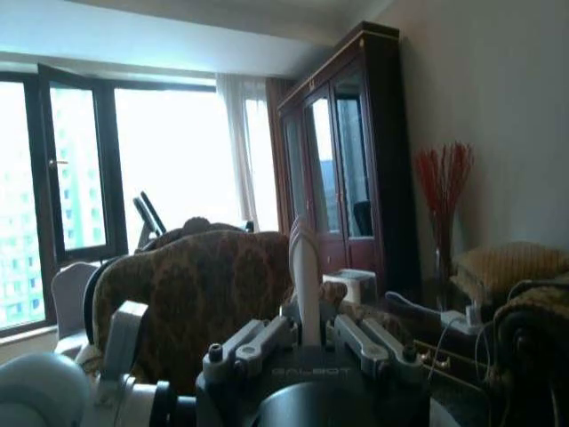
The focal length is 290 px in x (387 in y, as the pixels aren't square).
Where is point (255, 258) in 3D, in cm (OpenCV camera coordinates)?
(-17.0, 16.2, 151.3)

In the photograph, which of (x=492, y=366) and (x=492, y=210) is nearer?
(x=492, y=366)

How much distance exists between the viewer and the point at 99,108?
3.02 metres

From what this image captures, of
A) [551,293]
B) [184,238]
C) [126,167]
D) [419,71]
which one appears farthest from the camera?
[126,167]

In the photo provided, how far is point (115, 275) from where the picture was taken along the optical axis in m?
1.22

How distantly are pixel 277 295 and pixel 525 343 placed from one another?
102.5cm

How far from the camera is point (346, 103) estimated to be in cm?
253.3

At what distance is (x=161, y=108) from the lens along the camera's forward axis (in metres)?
3.28

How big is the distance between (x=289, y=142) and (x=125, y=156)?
1829 millimetres

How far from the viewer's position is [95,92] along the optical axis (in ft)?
9.87

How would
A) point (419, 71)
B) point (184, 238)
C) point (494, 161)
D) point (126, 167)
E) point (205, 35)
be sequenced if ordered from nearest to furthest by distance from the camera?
point (184, 238), point (494, 161), point (419, 71), point (205, 35), point (126, 167)

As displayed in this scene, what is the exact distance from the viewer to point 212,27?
257.9 cm

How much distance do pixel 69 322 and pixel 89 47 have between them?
1.85 meters

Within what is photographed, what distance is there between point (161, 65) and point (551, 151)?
3.33 m

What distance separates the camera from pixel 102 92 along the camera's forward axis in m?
3.04

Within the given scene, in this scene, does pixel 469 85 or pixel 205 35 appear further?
pixel 205 35

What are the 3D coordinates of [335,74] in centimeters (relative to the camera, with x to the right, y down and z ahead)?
(42.4, -95.7, 257.9)

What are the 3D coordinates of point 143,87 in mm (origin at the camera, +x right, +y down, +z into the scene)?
(-1610, -1079, 3196)

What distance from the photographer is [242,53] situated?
303.5 centimetres

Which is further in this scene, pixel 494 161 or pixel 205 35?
pixel 205 35

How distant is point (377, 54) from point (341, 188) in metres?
0.87

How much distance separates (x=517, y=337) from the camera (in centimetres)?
105.3

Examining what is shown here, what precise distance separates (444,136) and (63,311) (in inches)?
125.35
